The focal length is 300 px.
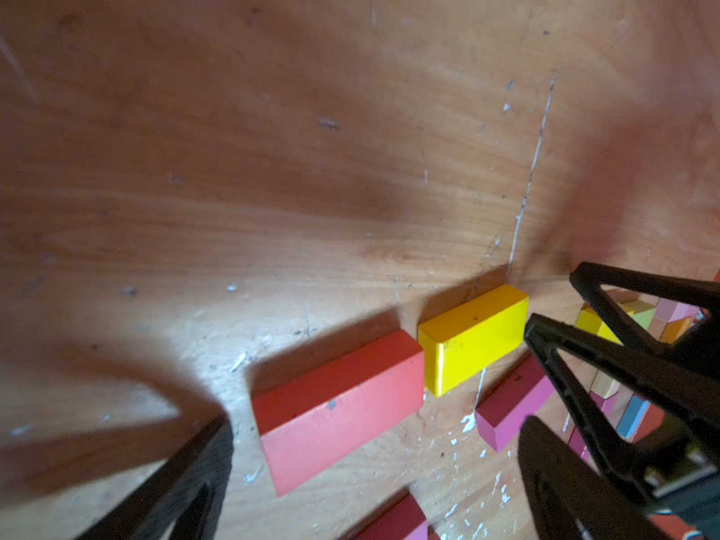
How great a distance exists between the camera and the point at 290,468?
0.322ft

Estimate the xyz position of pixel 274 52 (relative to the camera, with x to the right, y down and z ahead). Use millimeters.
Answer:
(-20, -47, 70)

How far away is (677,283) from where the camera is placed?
15.3 centimetres

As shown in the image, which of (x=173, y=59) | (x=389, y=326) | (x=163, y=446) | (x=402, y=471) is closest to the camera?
(x=173, y=59)

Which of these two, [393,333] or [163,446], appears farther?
[393,333]

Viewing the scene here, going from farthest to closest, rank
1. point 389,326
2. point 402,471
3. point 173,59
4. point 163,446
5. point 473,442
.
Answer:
point 473,442 → point 402,471 → point 389,326 → point 163,446 → point 173,59

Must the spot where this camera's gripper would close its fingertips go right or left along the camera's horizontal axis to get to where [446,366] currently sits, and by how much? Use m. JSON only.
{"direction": "right", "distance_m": 0.031}

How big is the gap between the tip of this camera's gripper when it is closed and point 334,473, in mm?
52

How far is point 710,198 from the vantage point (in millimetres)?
287

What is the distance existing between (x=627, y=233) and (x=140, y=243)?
0.280 m

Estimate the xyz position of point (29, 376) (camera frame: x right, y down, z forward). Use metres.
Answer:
(-0.071, 0.022, 0.070)

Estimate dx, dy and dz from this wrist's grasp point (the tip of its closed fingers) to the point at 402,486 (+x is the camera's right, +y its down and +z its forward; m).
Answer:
(0.018, 0.061, 0.068)

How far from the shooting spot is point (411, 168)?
0.099 meters

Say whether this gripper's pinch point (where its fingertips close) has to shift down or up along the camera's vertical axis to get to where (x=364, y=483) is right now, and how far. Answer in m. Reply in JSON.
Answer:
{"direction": "down", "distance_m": 0.047}

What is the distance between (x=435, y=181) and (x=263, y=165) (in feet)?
0.194

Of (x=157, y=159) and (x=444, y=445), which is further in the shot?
(x=444, y=445)

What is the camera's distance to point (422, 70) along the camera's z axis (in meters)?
0.089

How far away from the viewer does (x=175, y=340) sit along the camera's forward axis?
8.2cm

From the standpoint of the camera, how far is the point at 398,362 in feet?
0.357

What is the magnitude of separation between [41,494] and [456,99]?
0.153 metres

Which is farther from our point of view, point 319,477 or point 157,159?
point 319,477

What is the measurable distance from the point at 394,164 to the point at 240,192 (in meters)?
0.047

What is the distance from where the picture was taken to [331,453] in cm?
10.6

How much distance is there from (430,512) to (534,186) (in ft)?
0.637

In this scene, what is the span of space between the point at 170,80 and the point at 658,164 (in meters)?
0.281

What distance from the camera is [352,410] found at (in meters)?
0.104

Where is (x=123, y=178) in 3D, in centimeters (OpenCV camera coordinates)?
(-4.9, -1.8, 6.5)
